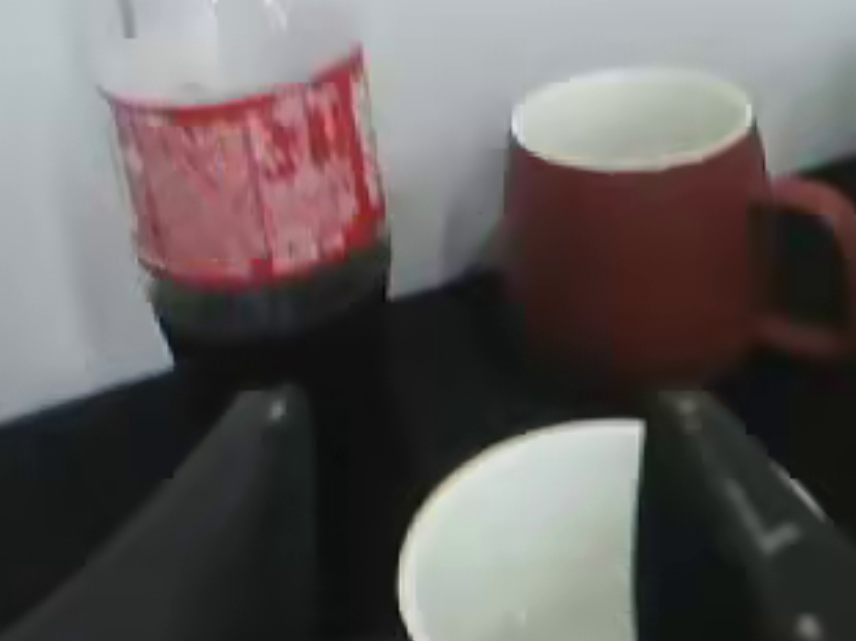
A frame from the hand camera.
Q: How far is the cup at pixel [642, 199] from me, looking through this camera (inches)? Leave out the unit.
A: 15.3
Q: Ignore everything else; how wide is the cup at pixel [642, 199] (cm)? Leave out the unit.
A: 10.1
